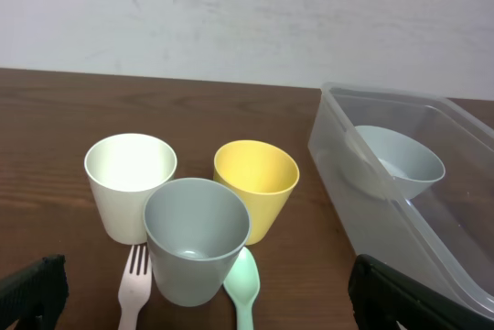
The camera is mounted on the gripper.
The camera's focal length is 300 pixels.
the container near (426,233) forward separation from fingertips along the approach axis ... 0.095 m
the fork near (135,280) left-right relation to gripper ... Left
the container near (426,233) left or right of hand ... Right
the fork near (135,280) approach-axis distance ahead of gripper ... 0.112 m
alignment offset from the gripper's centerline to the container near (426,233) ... Right 0.157 m, down 0.062 m
